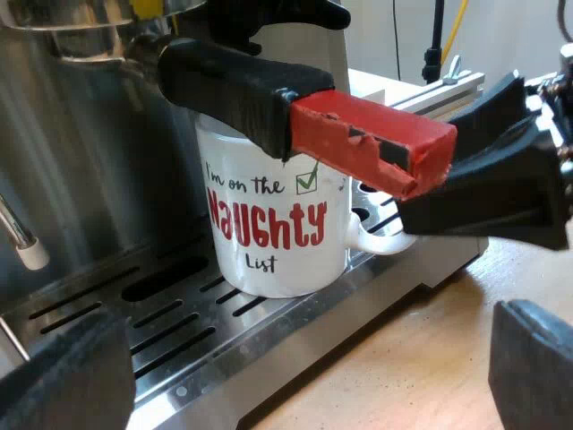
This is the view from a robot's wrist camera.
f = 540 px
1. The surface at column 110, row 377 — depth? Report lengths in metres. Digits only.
0.110
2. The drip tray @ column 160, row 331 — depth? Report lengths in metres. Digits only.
0.285
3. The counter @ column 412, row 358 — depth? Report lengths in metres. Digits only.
0.333
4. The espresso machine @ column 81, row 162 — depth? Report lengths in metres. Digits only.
0.308
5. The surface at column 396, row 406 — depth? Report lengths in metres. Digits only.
0.304
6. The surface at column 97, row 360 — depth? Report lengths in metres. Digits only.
0.105
